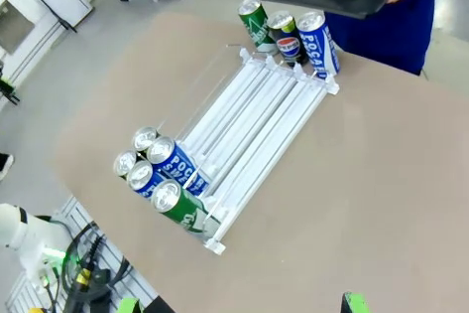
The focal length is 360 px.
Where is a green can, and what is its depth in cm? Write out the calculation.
Position in the image: (172, 200)
Edge pixels: (177, 223), (194, 196)
Span in the image = sqrt((194 - 177)**2 + (223 - 196)**2) = 32 px
Real span ~ 4.8 cm
Distance = focal length * real span / span in the image = 360 * 4.8 / 32 = 54.0 cm
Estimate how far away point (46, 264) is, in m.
0.885
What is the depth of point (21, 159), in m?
2.785
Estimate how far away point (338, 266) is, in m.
0.521
